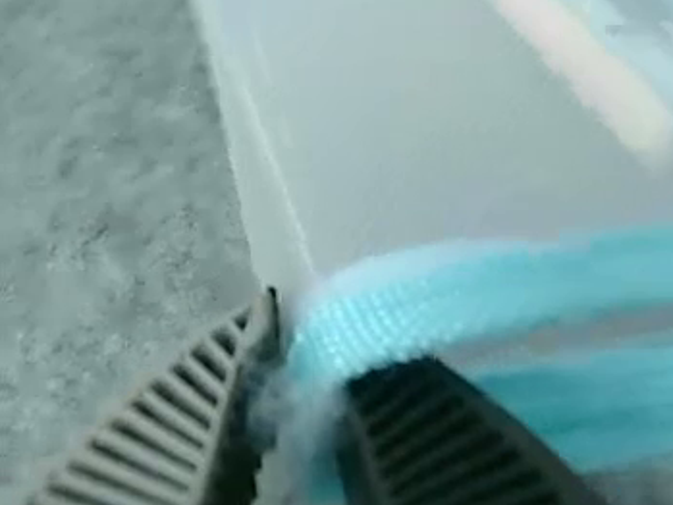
(1) How far away from the viewer does the surface at 161,201 sit? (Unit: cm) Return JSON.
Solution: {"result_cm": 24}
(2) Tell me the distance from the viewpoint to the surface at 531,191. (Unit: cm) Return JSON.
Solution: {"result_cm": 19}
(3) So how far is the surface at 161,201 from the surface at 481,12? (Unit: cm) Return JSON.
Solution: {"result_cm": 10}
